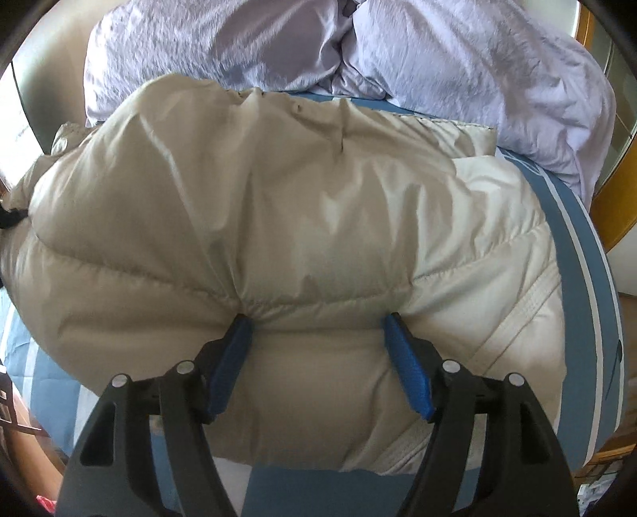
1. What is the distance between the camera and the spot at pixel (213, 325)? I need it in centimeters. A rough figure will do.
11
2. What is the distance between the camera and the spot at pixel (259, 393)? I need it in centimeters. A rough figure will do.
10
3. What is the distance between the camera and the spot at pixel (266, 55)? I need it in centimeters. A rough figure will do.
26
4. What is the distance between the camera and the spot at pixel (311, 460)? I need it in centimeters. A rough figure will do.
8
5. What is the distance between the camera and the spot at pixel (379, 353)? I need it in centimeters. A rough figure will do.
11
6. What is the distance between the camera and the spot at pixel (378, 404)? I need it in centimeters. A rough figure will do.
9
